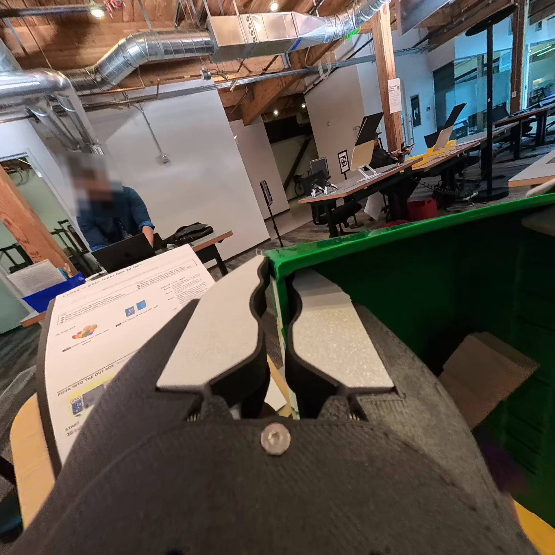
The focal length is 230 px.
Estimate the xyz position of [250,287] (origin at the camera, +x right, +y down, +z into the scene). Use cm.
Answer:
(-1.2, 0.4, 10.0)

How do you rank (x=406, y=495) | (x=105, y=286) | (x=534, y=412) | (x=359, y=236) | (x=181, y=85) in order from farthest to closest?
(x=181, y=85), (x=105, y=286), (x=534, y=412), (x=359, y=236), (x=406, y=495)

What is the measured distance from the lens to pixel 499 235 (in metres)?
0.178

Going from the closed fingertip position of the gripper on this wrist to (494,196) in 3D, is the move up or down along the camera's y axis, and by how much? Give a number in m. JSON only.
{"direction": "up", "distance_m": 1.043}

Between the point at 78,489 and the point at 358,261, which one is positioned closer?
the point at 78,489

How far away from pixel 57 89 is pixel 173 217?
7.133 feet

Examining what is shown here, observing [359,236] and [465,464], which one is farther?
[359,236]

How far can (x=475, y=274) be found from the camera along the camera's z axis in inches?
7.76

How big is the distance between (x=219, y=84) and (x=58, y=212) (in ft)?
10.933

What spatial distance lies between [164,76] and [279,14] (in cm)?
194.6

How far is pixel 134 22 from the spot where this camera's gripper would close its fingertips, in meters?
4.604

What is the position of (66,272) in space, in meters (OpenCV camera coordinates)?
(-1.146, -0.027, 1.265)

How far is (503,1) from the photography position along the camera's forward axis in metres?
4.864

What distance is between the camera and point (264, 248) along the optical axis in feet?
15.785

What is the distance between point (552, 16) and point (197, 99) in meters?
7.503

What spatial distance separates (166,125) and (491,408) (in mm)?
4973

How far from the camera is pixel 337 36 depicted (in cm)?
330.9

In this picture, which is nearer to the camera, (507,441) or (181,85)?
(507,441)

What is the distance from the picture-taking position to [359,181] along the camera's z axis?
96.00 inches

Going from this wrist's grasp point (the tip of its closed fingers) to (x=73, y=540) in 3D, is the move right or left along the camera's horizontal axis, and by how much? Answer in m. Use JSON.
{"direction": "left", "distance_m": 0.033}

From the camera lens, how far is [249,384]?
0.071 meters

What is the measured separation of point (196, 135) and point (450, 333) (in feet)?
16.220

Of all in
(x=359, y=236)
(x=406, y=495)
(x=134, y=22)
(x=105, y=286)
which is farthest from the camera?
(x=134, y=22)

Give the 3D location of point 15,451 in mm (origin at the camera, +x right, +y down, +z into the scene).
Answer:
(-337, 224, 299)

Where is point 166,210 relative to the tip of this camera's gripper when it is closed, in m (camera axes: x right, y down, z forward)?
(-1.931, -1.169, 3.924)

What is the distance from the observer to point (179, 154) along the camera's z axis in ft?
13.276

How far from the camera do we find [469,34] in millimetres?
2690
